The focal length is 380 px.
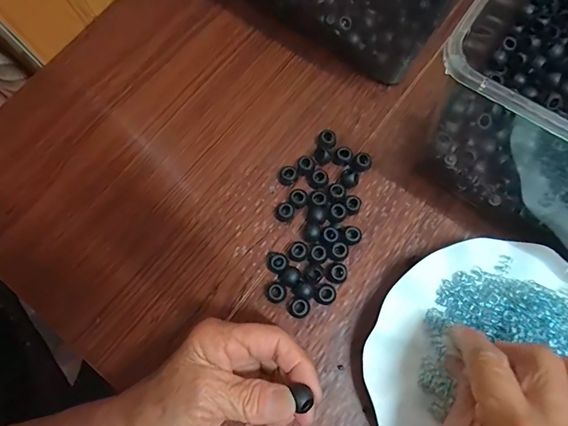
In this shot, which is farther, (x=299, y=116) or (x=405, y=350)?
(x=299, y=116)

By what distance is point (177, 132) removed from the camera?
0.335 meters

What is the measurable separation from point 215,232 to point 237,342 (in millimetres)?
106

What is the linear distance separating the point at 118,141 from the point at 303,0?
19.8 cm

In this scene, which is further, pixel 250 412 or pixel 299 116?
pixel 299 116

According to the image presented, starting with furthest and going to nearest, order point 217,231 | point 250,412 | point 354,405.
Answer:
point 217,231 → point 354,405 → point 250,412

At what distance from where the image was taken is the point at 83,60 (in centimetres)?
36.0

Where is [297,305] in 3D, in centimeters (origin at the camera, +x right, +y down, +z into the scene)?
(1.0, 6.9, 28.2)

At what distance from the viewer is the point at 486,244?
0.278m

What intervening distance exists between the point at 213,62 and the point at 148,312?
22.9 cm

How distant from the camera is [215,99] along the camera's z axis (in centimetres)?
34.2

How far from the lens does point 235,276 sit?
299 millimetres

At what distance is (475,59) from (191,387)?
1.090 feet

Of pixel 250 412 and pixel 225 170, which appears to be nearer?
pixel 250 412

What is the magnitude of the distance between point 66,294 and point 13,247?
6.5cm

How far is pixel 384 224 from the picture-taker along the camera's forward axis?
0.307 meters

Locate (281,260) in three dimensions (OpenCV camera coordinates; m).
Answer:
(-0.002, 0.037, 0.292)

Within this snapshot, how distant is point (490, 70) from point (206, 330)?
0.312 meters

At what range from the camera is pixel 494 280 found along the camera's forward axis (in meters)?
0.274

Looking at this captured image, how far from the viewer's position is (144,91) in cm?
34.8

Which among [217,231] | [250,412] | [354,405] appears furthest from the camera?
[217,231]

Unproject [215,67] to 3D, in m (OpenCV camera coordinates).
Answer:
(-0.064, -0.135, 0.352)

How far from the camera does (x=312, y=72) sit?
342 mm
